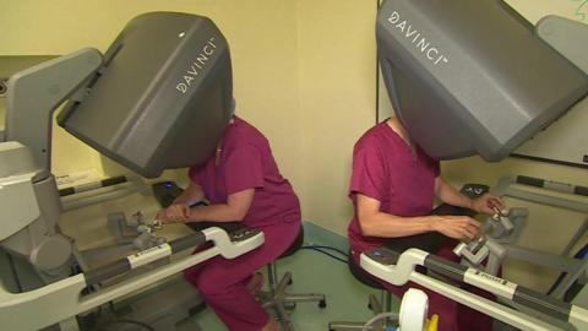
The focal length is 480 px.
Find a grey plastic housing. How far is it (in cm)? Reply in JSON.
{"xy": [158, 95], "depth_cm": 162.5}
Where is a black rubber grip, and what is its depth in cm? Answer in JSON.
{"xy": [543, 303], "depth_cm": 137.0}
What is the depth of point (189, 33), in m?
1.694
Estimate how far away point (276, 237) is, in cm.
238.8
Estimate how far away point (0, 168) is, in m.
1.426
